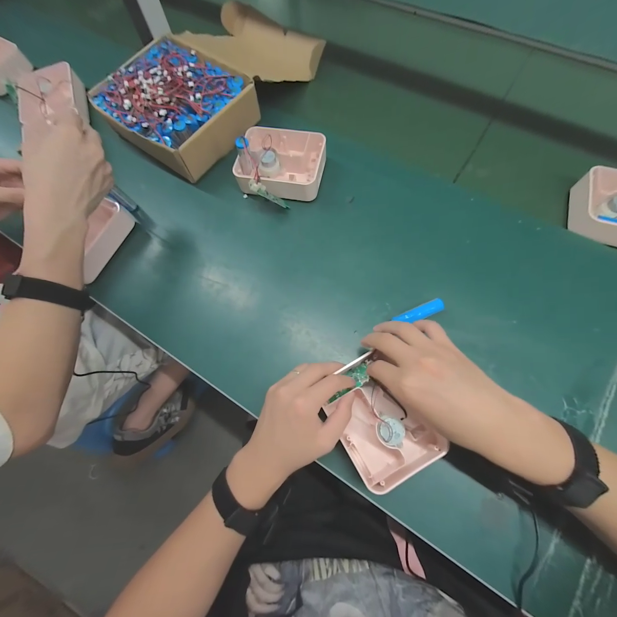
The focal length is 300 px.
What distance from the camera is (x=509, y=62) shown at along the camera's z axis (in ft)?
2.17

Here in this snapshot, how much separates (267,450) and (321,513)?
250mm

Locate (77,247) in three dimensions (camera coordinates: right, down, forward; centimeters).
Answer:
(-26.3, -7.0, 34.2)

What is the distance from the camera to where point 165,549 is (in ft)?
1.00

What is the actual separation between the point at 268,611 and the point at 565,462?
0.34m

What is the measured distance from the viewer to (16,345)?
11.71 inches

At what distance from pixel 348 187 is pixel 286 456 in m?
0.39

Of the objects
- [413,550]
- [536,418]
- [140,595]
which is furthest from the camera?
[413,550]

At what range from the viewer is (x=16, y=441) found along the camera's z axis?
30.8 cm

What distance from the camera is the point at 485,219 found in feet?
1.44

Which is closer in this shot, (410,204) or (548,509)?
(548,509)

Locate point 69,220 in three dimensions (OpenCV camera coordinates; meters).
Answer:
(-0.264, -0.098, 0.332)

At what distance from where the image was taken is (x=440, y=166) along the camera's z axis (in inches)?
19.27

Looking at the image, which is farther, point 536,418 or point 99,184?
point 99,184

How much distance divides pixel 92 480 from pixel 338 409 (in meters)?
1.04

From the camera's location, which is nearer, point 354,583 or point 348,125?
point 354,583

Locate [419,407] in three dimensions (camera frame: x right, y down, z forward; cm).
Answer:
(9.8, 8.7, 26.5)

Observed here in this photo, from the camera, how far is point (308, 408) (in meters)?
0.30

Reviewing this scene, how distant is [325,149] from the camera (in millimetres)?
473

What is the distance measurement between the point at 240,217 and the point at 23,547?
3.552 feet

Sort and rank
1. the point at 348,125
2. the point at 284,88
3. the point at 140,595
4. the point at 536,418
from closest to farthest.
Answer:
the point at 536,418 < the point at 140,595 < the point at 348,125 < the point at 284,88

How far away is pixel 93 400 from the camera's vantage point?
22.11 inches

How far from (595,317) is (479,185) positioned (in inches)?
9.48
